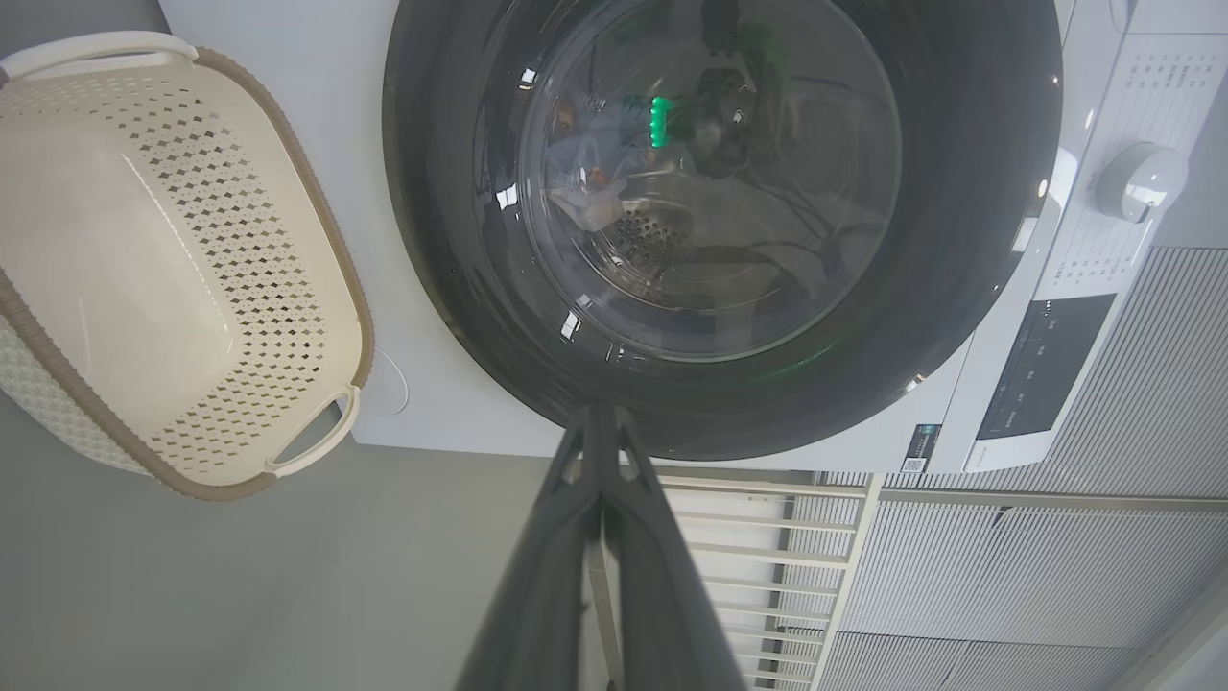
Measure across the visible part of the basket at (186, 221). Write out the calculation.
True span ≈ 28.9 cm
Opposite edges: (186, 44), (186, 493)
Span in the image = 493 - 44 = 449 px
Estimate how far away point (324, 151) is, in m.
0.391
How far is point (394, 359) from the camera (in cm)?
49.7
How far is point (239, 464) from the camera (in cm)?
34.4
